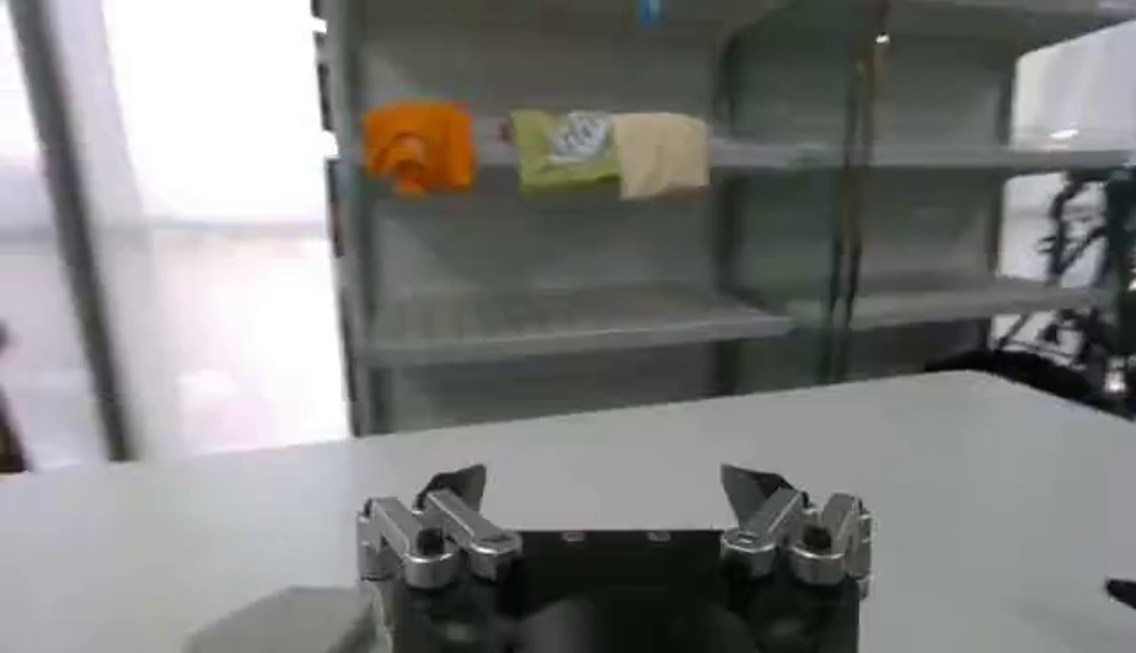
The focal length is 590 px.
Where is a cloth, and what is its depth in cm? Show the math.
Pixel: (416, 132)
Edge pixels: (364, 148), (473, 148)
Span in the image = 473 − 364 = 109 px
Actual span ≈ 18.2 cm
Distance from the camera = focal length × actual span / span in the image = 590 × 18.2 / 109 = 98.5 cm
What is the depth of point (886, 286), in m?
1.62
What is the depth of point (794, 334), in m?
1.31
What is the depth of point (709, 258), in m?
1.60
